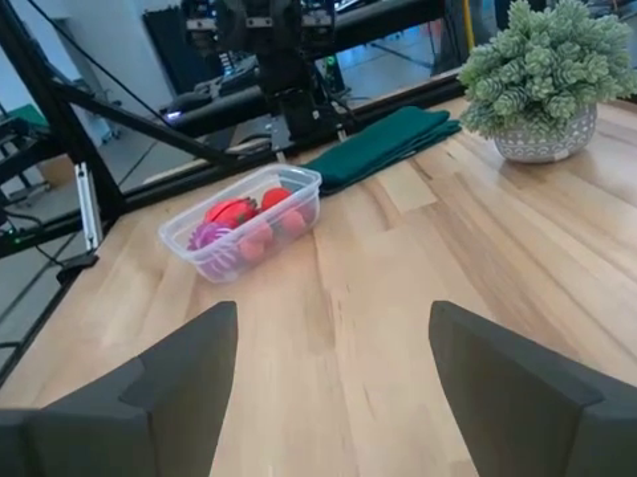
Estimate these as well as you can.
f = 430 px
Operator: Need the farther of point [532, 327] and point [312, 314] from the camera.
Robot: Point [312, 314] is the more distant one.
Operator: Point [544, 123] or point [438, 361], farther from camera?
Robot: That's point [544, 123].
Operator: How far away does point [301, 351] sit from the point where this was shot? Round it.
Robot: About 32 cm.
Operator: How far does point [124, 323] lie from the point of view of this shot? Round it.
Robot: About 44 cm from the camera.
